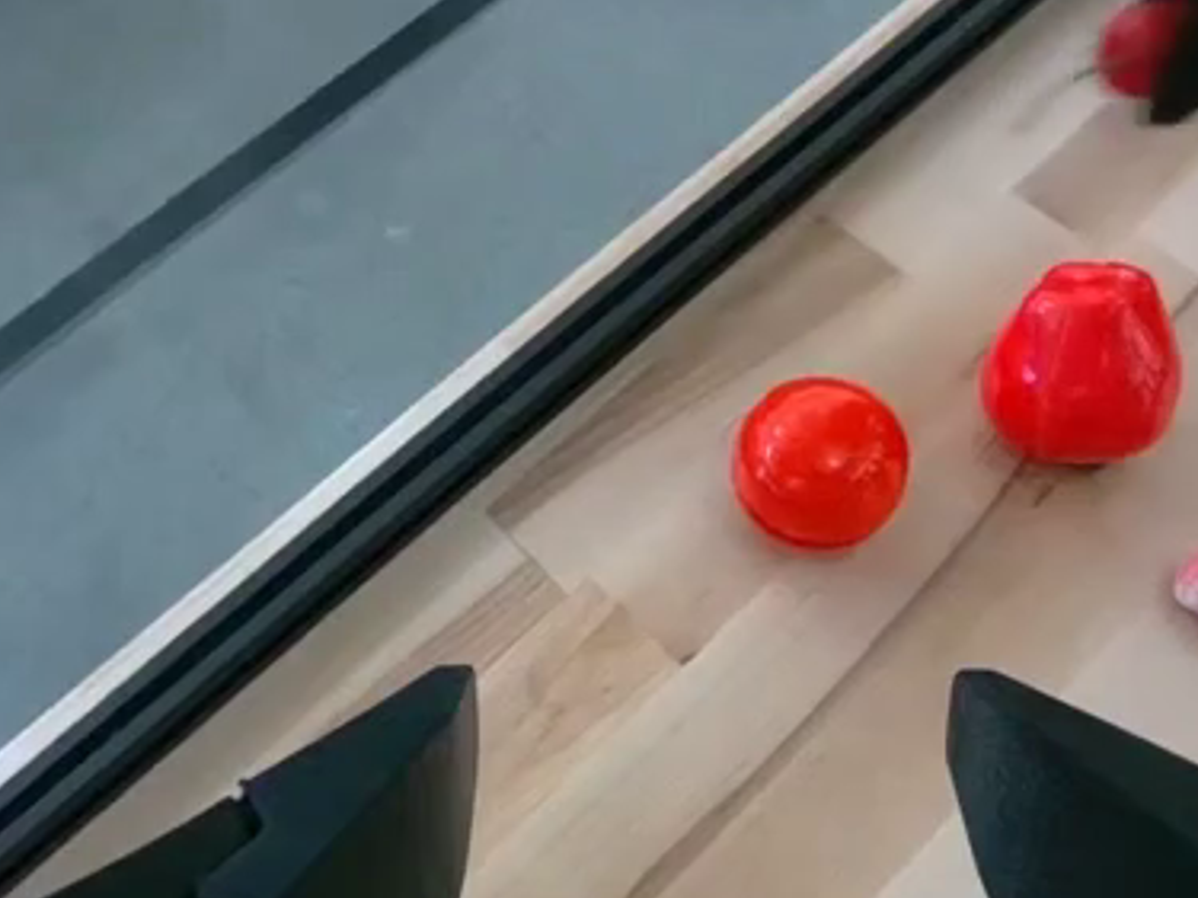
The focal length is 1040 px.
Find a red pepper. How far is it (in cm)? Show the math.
Location: (1084, 359)
Endpoints: (1081, 263), (1081, 461)
Size in pixels = 461 - 263 = 198 px
Actual size ≈ 5.9 cm
Depth = focal length × actual size / size in pixels = 1040 × 5.9 / 198 = 31.0 cm
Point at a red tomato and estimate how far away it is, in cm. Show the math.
Location: (822, 455)
Endpoints: (819, 378), (819, 548)
Size in pixels = 548 - 378 = 170 px
Actual size ≈ 5.2 cm
Depth = focal length × actual size / size in pixels = 1040 × 5.2 / 170 = 31.8 cm
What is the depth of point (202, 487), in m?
1.359
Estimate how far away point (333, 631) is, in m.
0.344
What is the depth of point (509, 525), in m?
0.353
